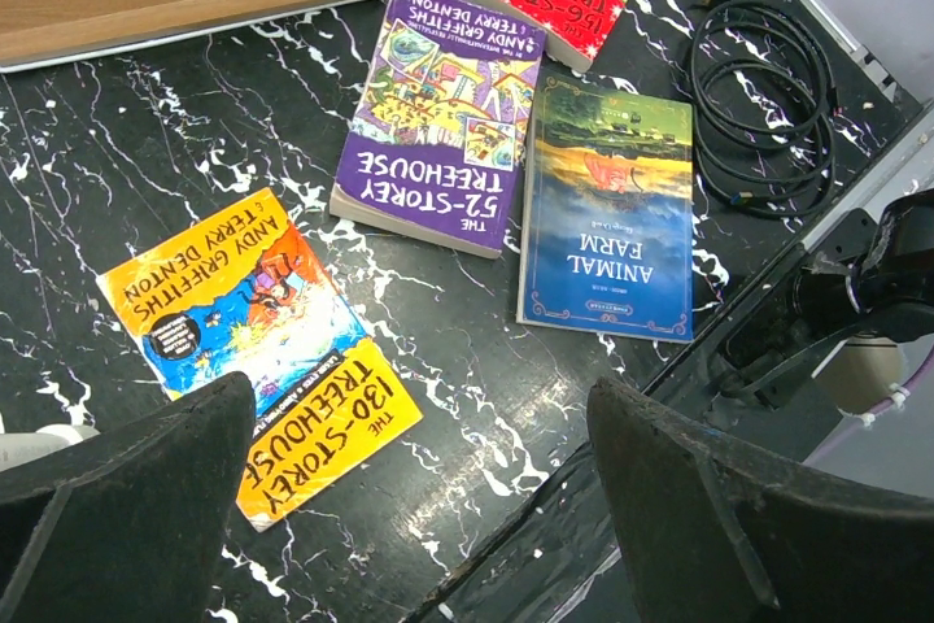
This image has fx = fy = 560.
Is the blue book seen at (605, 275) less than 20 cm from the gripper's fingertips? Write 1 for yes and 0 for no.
0
